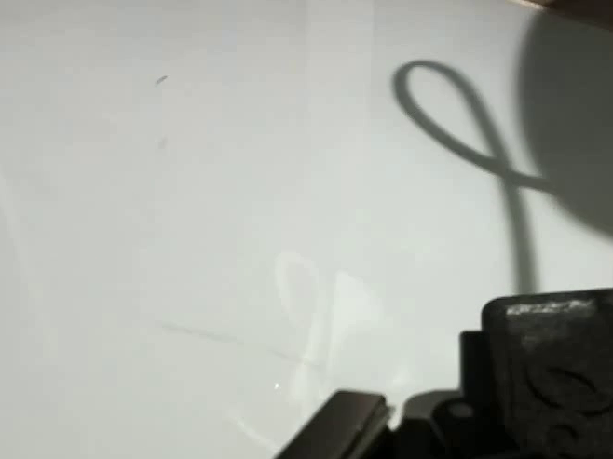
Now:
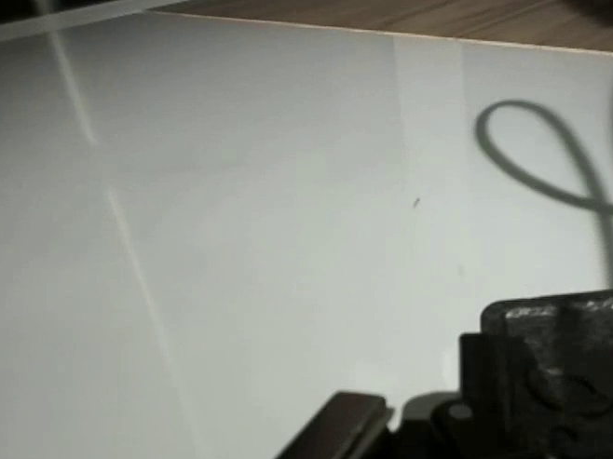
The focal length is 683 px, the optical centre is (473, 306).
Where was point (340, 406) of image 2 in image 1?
on the gripper
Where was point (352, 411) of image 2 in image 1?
on the gripper
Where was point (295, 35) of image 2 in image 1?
out of view
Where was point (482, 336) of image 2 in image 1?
on the gripper
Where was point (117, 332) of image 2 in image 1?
out of view
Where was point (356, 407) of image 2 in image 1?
on the gripper
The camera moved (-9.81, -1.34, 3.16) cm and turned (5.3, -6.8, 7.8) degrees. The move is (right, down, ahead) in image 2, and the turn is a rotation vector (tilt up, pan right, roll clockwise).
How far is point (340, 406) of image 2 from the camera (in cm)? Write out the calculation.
Match in image 1: it moves with the camera, so can't triangulate
Estimated depth ≈ 12.1 cm
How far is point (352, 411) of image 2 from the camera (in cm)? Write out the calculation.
Match in image 1: it moves with the camera, so can't triangulate
Estimated depth ≈ 11.9 cm
